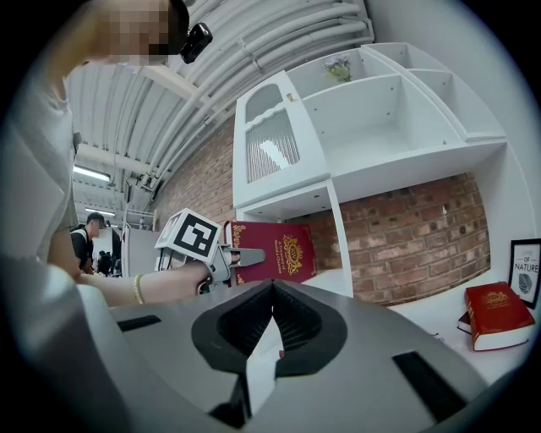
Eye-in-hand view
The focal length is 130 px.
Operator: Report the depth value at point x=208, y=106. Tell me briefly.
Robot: Roughly 0.966 metres.
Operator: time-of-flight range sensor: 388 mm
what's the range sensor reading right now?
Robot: the time-of-flight range sensor reads 388 mm.
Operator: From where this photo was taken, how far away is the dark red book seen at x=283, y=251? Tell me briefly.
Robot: Roughly 0.322 metres from the viewpoint.
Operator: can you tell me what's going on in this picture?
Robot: a wide fisheye view shows a person using a hand-held gripper with a black and white marker on it to hold a red book by a white shelving unit, with a brick wall behind.
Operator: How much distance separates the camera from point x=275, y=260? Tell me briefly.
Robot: Estimated at 0.298 metres.
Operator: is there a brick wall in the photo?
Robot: yes, there's a brick wall behind the white shelves.
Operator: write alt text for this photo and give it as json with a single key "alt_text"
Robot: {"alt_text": "fisheye view of a gripper holding a red book with gold decoration near a white cabinet and a brick wall"}
